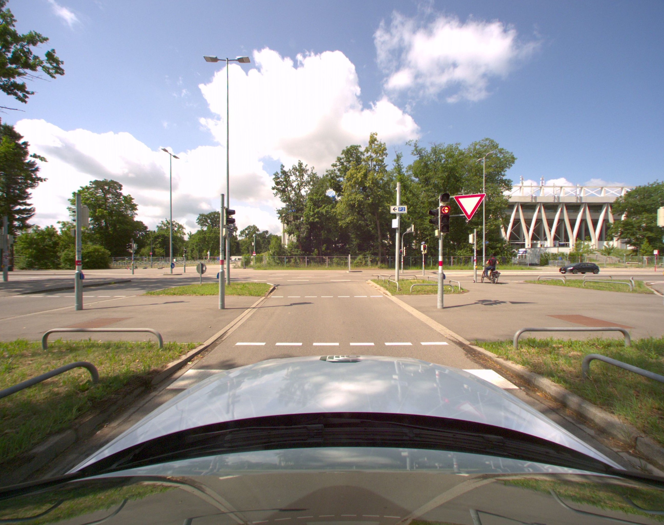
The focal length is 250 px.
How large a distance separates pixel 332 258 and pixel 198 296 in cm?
3444

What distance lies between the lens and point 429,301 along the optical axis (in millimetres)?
8770

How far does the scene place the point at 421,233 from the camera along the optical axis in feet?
166

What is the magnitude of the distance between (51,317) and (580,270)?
148 ft

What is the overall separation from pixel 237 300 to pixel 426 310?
6.66 metres

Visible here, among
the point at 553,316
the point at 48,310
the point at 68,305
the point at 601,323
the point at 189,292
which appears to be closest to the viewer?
the point at 601,323

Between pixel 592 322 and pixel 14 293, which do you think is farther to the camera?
pixel 14 293

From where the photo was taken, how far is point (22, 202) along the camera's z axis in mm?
43962

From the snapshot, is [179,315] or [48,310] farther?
[48,310]

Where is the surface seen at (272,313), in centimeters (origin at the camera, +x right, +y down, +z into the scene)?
(-182, 148, 706)

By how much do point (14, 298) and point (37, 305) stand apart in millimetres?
3202

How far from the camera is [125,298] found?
9979mm

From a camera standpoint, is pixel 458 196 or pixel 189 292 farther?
pixel 189 292

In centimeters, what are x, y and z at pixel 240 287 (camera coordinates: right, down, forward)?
(-470, 128, 1212)

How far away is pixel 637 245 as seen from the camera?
58.2 m

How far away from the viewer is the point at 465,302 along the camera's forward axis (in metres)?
8.36

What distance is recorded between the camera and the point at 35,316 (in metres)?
6.73

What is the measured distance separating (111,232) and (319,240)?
177 feet

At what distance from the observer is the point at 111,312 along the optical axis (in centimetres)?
704

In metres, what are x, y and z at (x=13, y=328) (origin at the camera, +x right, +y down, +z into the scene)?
(-7.22, 1.49, 5.55)

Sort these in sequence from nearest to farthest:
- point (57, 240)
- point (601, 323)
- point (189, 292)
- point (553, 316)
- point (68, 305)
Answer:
point (601, 323)
point (553, 316)
point (68, 305)
point (189, 292)
point (57, 240)

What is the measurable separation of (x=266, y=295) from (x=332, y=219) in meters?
34.8

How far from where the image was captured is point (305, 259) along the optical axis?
41511 mm
